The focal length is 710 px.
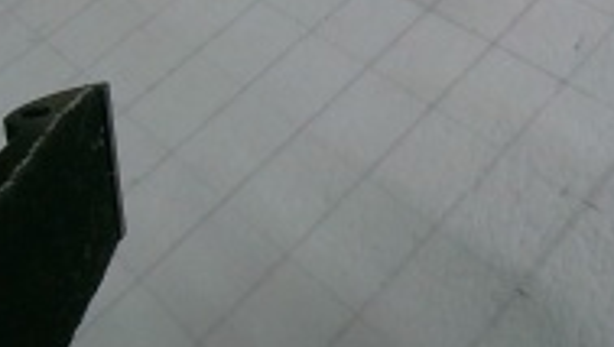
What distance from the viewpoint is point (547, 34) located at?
16.3 centimetres

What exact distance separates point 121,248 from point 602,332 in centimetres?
9.6

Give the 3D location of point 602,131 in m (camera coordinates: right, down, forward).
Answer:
(0.063, -0.009, 0.148)

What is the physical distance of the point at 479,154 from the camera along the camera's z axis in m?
0.150

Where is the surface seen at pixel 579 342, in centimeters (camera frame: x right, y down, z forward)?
(4.8, 2.9, 12.7)

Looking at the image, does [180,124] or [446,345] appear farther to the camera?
[180,124]

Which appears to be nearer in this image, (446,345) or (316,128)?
(446,345)

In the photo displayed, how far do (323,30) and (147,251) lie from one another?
0.069 m

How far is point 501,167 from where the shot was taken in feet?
0.484

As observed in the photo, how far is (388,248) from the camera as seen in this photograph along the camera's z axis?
142 mm

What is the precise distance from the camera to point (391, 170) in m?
0.151

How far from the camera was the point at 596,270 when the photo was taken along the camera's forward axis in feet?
0.436

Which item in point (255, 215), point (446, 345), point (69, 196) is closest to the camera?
point (69, 196)

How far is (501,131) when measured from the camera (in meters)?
0.152

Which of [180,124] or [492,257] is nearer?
[492,257]

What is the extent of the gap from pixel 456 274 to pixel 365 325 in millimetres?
20

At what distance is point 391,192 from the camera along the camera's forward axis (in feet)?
0.487

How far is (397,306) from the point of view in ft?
0.446

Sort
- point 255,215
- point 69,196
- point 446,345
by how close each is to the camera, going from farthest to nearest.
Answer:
1. point 255,215
2. point 446,345
3. point 69,196

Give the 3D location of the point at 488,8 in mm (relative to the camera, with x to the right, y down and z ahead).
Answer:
(45, -41, 171)

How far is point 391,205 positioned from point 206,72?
0.196 feet
